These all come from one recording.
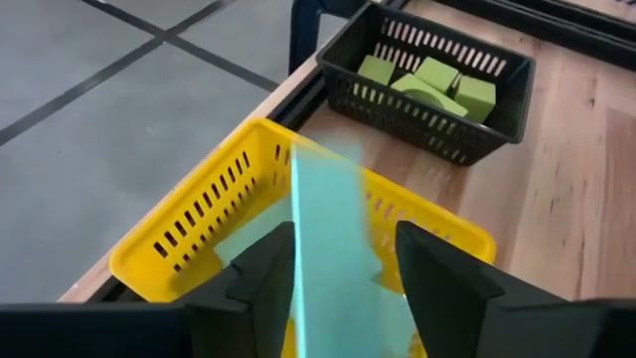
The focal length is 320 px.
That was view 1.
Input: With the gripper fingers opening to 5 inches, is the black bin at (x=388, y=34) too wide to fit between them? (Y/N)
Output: Y
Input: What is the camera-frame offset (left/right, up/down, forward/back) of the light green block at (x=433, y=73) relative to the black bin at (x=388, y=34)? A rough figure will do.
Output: right: 1 inch, down: 2 inches and back: 1 inch
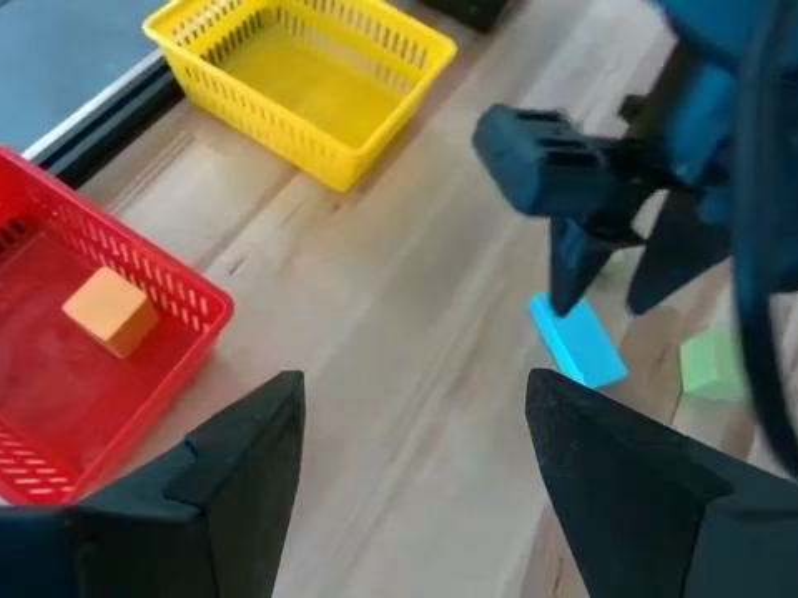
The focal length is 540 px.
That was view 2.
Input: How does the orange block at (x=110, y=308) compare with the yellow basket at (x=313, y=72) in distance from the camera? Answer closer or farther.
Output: closer
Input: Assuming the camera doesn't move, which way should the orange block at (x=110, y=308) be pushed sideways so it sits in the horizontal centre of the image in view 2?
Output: right
